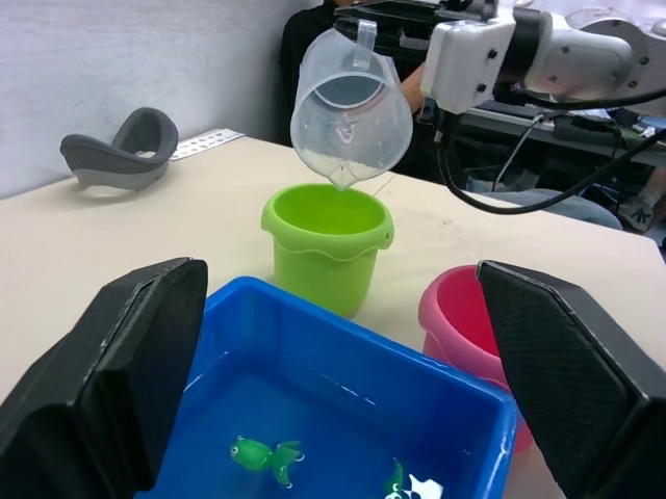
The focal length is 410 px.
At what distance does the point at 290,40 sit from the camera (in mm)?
904

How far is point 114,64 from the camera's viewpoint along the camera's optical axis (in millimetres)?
638

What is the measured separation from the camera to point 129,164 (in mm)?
570

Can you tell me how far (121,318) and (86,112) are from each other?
2.245ft

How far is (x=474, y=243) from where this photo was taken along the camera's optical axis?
55.0 cm

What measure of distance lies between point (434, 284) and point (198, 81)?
0.688 m

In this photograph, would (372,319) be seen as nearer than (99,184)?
Yes

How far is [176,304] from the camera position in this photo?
0.258ft

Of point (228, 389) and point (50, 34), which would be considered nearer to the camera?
point (228, 389)

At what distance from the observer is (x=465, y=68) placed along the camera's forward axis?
240mm

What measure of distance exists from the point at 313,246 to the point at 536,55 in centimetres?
20.3

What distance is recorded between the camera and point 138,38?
2.176 feet

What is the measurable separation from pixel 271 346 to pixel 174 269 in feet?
0.766

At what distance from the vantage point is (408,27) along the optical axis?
0.845ft

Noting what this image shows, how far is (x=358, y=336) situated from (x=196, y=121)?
0.679 m

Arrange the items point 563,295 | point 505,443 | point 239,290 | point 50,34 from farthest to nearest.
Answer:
1. point 50,34
2. point 239,290
3. point 505,443
4. point 563,295

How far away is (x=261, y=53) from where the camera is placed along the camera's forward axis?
871 millimetres

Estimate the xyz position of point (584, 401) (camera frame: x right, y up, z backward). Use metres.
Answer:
(0.039, -0.024, -0.063)

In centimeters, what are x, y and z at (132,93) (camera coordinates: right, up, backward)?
(-33.3, 26.1, -67.6)

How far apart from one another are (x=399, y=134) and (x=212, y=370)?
0.222 m

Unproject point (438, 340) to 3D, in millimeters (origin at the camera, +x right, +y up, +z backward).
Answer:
(67, -57, -258)

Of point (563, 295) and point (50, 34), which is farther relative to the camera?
point (50, 34)

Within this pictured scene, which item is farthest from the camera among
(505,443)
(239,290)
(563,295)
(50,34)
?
(50,34)
